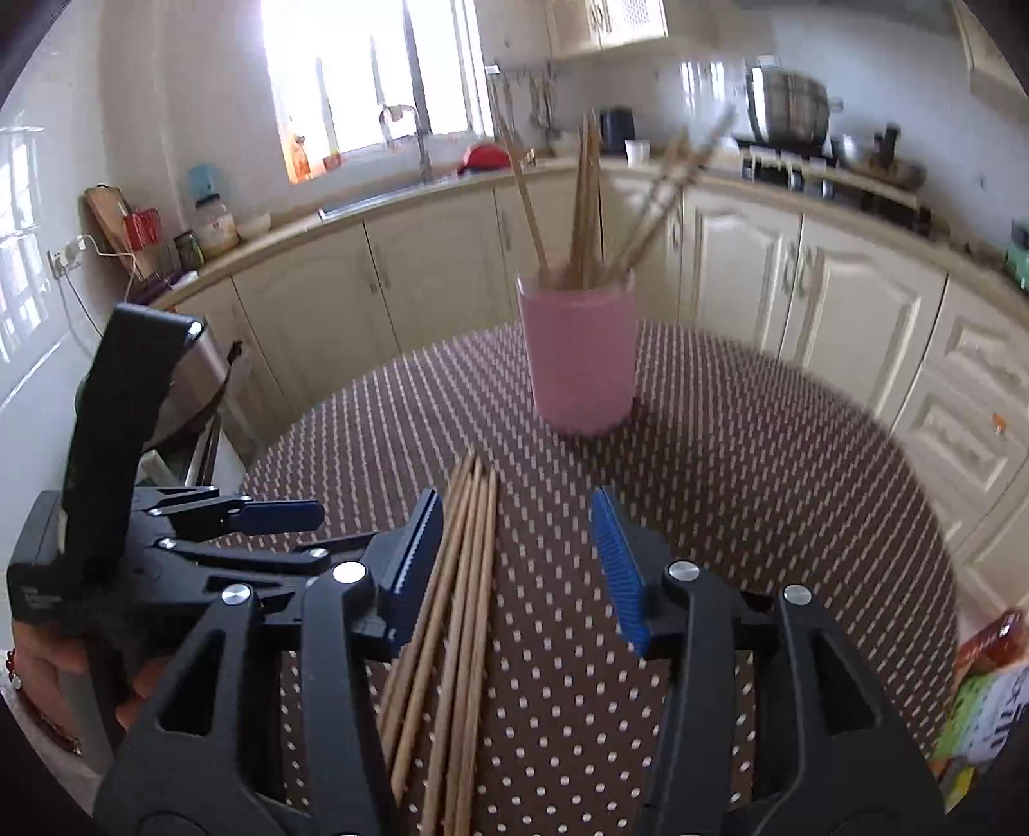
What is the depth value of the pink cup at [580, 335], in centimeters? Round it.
That's 26 cm.
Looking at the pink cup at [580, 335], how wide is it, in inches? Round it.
Around 3 in across.
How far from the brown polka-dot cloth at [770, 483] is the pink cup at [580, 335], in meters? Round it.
It's about 0.18 m.
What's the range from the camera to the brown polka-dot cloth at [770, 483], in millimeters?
It's roughly 246 mm from the lens.
